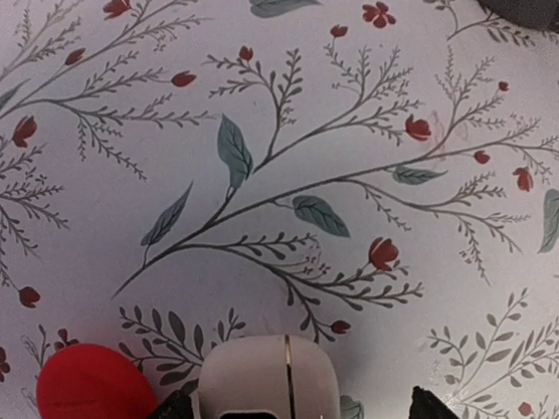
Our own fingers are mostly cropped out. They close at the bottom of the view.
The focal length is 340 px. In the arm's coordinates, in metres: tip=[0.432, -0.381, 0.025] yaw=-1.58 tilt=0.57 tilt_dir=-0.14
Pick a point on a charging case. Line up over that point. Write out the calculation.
Charging case: at (268, 392)
Where the gripper would land: (301, 410)
Offset right in the image ≈ -0.009 m
Offset up in the image ≈ 0.007 m
Image right, in the arm's axes = (cos(yaw), sin(yaw)) = (cos(-1.58), sin(-1.58)) = (-0.009, -1.000)
Image up, in the arm's axes = (-sin(yaw), cos(yaw)) = (1.000, -0.009)
Move = offset right × image right + offset up × image up = -0.009 × (-0.009, -1.000) + 0.007 × (1.000, -0.009) = (0.007, 0.009) m
Target = tip + move = (0.432, -0.381) + (0.007, 0.009) = (0.439, -0.372) m
Distance to move = √(0.007² + 0.009²) = 0.011 m
Lined up before the move (within 0.02 m)? 0.011 < 0.02, so yes
